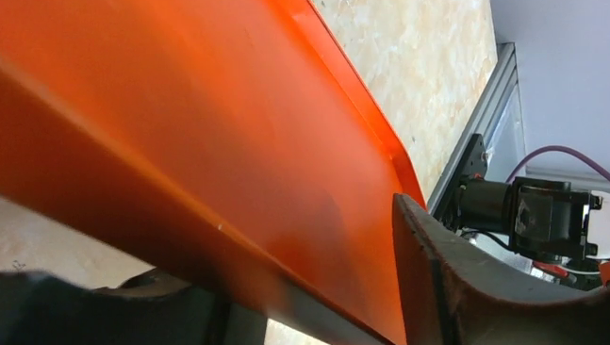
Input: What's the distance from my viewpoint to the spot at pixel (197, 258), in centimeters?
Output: 7.0 centimeters
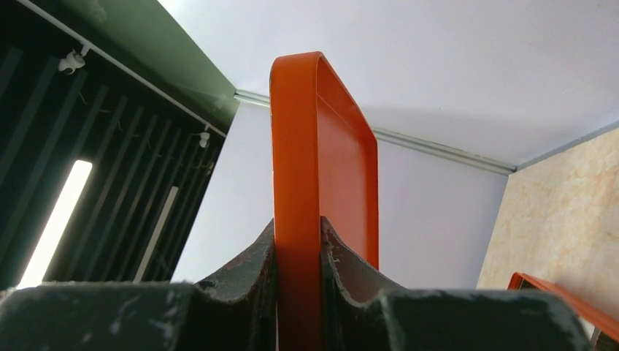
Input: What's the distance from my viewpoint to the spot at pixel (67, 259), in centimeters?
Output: 192.6 centimeters
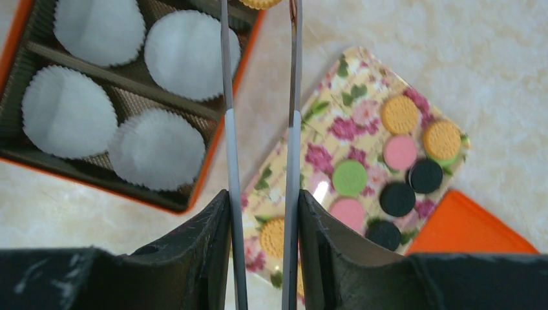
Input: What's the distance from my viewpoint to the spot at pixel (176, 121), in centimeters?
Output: 30.3 centimeters
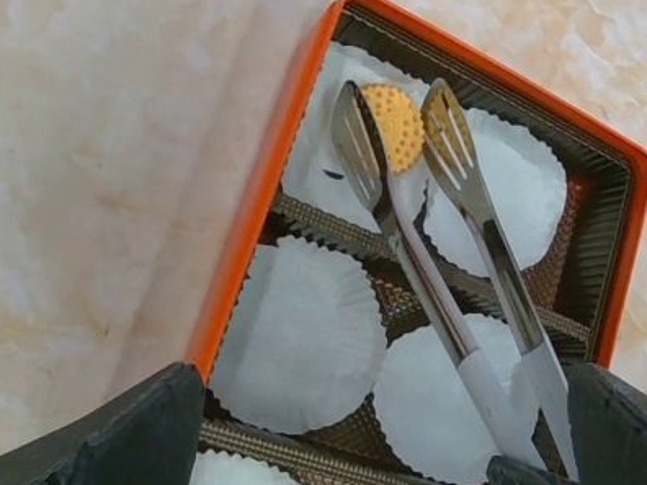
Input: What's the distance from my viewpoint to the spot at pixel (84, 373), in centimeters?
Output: 32.7 centimeters
